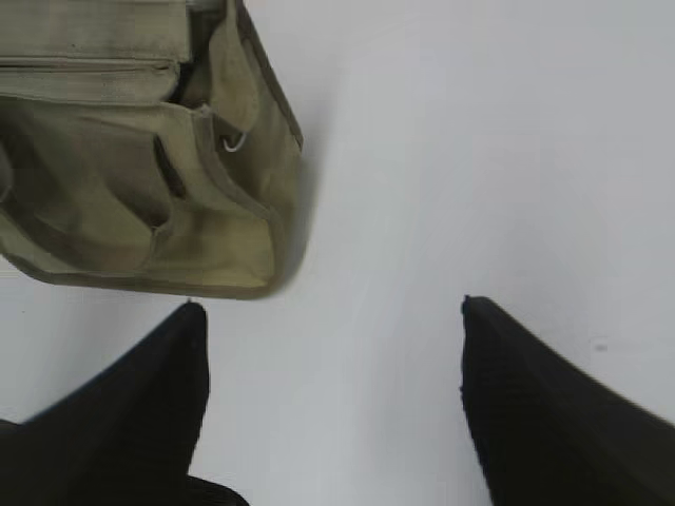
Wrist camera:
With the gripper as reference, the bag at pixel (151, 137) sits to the left.
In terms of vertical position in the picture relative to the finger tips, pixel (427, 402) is further down.
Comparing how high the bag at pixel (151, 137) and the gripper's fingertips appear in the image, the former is higher.
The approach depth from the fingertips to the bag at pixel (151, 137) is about 8 in.
